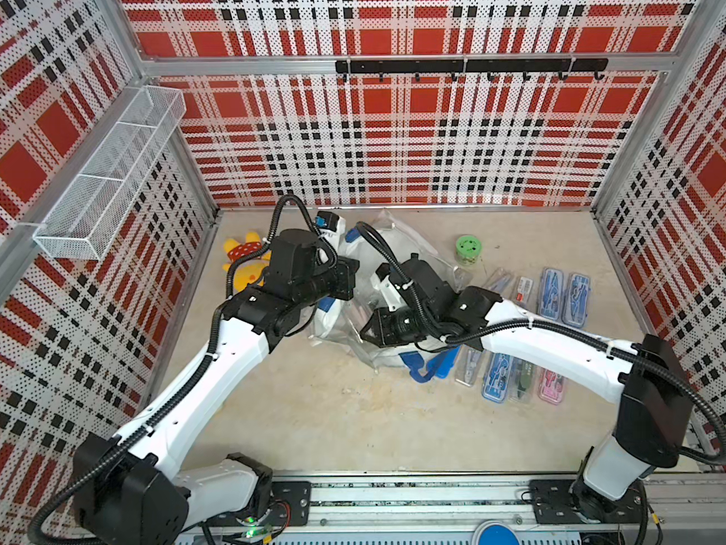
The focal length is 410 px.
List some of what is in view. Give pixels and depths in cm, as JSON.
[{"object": "white wire mesh basket", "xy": [83, 222], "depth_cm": 69.5}]
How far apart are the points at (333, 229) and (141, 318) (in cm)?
56.8
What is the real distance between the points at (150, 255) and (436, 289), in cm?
73.2
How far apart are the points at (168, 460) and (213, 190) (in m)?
0.951
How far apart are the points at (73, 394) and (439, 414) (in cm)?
68.8
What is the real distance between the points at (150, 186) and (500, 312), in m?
0.861
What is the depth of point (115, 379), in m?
0.848
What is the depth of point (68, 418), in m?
0.721
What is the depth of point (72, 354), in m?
0.729
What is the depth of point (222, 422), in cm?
85.9
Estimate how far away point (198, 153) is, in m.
1.118
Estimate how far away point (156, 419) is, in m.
0.428
